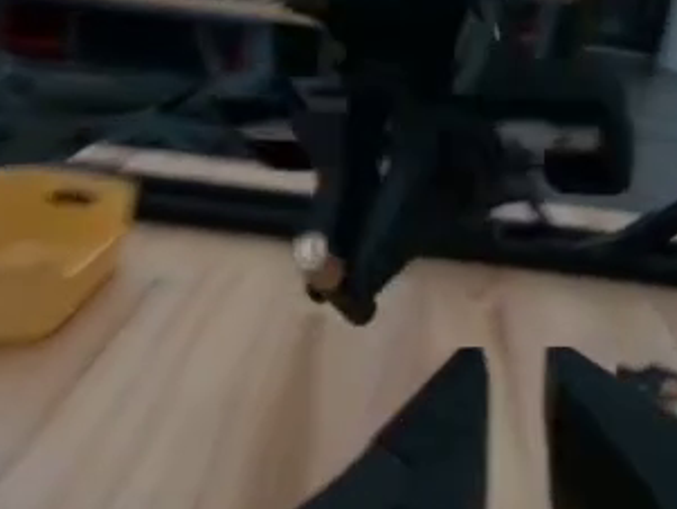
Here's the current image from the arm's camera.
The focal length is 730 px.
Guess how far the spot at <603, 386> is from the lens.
8.5 cm from the camera.
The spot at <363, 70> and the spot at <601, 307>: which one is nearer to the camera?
The spot at <363, 70> is nearer the lens.
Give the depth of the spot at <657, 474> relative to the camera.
I'd estimate 6.3 cm.
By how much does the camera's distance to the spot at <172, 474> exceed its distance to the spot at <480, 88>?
10.4 cm farther.
